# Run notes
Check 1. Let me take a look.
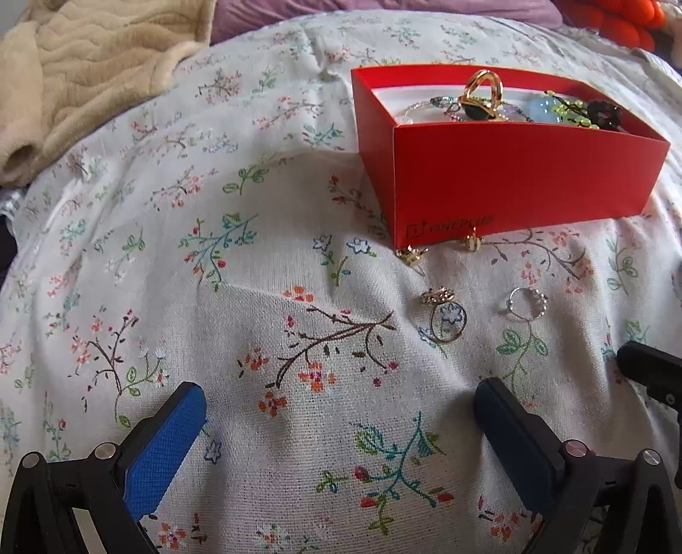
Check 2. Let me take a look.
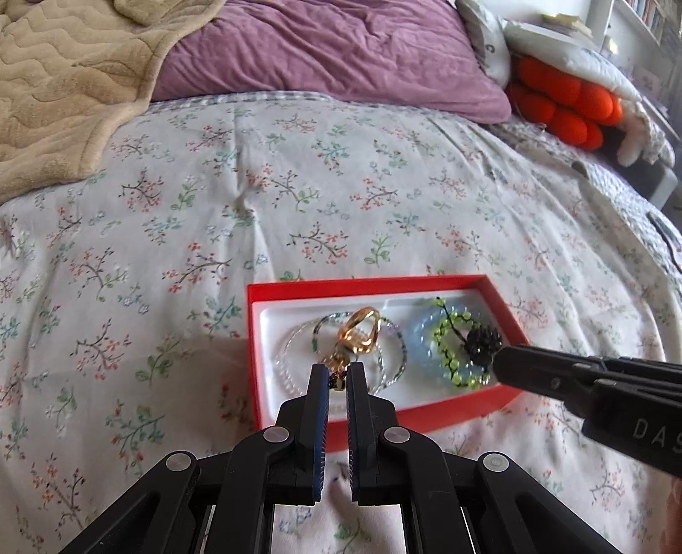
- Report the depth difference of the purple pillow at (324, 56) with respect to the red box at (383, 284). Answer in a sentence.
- The purple pillow at (324, 56) sits deeper in the scene than the red box at (383, 284), by 280 millimetres.
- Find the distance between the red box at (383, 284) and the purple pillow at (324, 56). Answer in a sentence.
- The real-world distance between the red box at (383, 284) and the purple pillow at (324, 56) is approximately 531 millimetres.
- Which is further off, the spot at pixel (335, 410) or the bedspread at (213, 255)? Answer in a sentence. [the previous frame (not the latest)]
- Between the spot at pixel (335, 410) and the bedspread at (213, 255), the object deeper in the scene is the bedspread at (213, 255).
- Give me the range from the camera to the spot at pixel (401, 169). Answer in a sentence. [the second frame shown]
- Along the camera's viewing axis, the spot at pixel (401, 169) is 384 millimetres out.
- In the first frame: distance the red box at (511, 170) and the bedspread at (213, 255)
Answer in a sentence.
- As the crow flies, the red box at (511, 170) to the bedspread at (213, 255) is 140 millimetres.
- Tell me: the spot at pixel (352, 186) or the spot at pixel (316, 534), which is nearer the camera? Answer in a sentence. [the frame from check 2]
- Comparing the spot at pixel (352, 186) with the spot at pixel (316, 534), the nearer to the camera is the spot at pixel (316, 534).
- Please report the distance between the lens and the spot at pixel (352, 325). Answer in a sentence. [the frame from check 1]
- The depth at the spot at pixel (352, 325) is 115 millimetres.
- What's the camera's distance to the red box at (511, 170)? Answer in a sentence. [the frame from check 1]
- The distance from the camera to the red box at (511, 170) is 109 millimetres.
